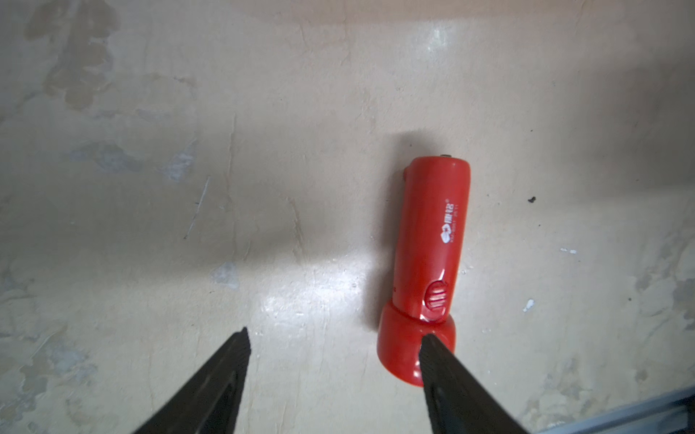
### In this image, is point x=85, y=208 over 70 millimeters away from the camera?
Yes.

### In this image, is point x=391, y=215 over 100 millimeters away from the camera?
Yes.

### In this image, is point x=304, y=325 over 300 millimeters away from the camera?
No.

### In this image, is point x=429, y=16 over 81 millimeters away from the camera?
Yes.

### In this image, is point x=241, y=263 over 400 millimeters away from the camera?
No.

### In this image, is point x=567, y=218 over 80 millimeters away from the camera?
Yes.

